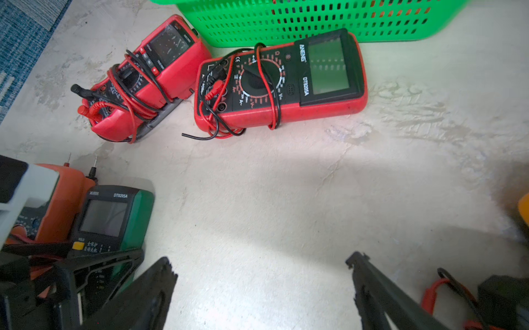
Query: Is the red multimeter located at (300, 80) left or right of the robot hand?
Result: right
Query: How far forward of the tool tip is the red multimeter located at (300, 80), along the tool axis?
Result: 14.8 cm
